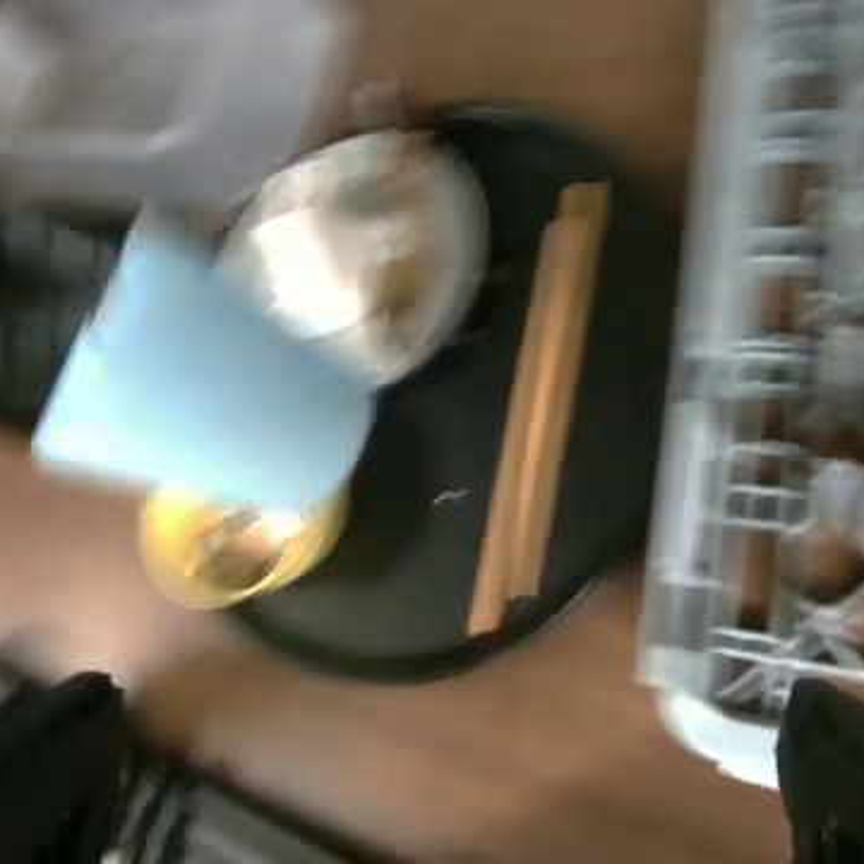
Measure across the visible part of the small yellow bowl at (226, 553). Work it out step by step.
True size: about 11.0 cm
Opposite edges: (142, 548), (324, 553)
Size in pixels = sqrt((324 - 142)^2 + (553 - 548)^2) = 182 px
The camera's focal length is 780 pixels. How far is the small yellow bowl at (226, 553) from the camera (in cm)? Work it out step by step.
Depth = focal length * true size / size in pixels = 780 * 11.0 / 182 = 47.1 cm
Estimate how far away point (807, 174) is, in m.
0.398
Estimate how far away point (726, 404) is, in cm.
37.7
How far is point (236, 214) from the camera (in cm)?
56.8
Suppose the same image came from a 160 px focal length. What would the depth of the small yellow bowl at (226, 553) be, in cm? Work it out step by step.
Depth = focal length * true size / size in pixels = 160 * 11.0 / 182 = 9.7 cm
